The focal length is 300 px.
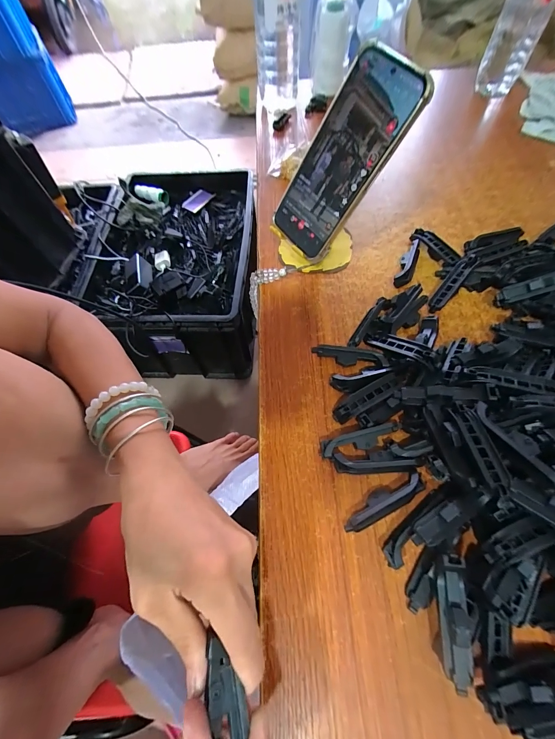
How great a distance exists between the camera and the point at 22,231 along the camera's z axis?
690 mm

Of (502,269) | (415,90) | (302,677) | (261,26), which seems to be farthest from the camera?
(261,26)

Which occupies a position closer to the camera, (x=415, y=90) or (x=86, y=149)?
(x=415, y=90)

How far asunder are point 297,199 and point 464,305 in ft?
0.725

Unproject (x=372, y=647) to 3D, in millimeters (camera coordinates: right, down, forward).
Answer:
(66, 194, 204)

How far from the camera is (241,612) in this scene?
146mm

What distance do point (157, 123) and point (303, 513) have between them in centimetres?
230.2

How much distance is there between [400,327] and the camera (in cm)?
33.1

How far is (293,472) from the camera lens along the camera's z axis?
26.7 cm

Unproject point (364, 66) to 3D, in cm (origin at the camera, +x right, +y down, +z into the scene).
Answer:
(7.8, -27.2, 28.8)

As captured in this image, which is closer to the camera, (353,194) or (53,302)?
(53,302)

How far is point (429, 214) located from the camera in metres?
0.432

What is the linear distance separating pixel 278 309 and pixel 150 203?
2.763 feet

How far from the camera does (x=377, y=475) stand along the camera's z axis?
10.32 inches

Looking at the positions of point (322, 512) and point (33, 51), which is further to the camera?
point (33, 51)

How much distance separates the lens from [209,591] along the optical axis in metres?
0.146

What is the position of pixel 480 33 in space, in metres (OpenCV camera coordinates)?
(0.513, -0.844, 0.815)

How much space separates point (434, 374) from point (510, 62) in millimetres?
620

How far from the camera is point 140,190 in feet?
3.317

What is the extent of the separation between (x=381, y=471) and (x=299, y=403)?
3.77 inches

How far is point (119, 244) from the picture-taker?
94.5cm

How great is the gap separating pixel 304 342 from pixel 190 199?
934 mm

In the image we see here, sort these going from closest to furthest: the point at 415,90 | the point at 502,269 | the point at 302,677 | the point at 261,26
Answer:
the point at 302,677 < the point at 415,90 < the point at 502,269 < the point at 261,26
